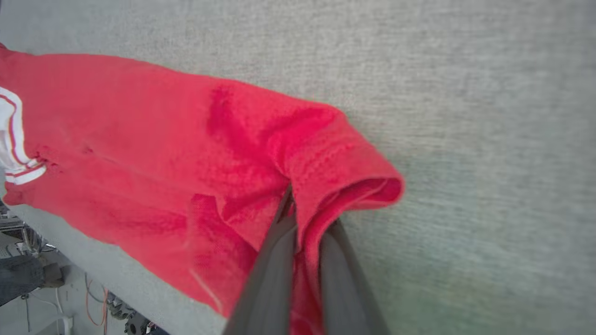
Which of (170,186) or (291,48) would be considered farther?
(170,186)

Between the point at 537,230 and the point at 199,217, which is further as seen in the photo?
the point at 199,217

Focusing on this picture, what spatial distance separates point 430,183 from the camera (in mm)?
85

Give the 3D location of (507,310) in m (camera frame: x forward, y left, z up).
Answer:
(0.078, -0.076, -0.052)

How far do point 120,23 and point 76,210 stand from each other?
0.533ft

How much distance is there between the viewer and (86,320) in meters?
1.027

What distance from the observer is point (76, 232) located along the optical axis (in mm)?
222

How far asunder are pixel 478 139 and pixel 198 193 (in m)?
0.130

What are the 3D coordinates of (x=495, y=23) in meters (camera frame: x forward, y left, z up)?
(0.074, -0.067, 0.048)

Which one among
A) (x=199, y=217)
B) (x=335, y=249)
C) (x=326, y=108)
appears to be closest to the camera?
(x=335, y=249)

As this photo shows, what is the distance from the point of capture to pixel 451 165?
8.2cm

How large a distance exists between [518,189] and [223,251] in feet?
0.409

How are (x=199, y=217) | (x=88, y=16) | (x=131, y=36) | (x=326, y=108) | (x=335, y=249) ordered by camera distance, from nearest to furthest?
1. (x=335, y=249)
2. (x=326, y=108)
3. (x=199, y=217)
4. (x=131, y=36)
5. (x=88, y=16)

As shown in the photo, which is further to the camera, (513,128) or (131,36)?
(131,36)

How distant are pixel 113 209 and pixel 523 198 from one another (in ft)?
0.777

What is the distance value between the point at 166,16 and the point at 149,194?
0.369ft

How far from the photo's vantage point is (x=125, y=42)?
6.09 inches

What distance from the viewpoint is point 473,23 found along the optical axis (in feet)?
0.251

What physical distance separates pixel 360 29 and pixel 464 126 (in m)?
0.054

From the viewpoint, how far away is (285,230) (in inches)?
3.00

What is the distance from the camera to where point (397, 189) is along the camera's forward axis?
8.2 centimetres

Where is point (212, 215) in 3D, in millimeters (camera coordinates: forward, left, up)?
(127, 47, -27)

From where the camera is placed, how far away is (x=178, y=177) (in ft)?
0.416
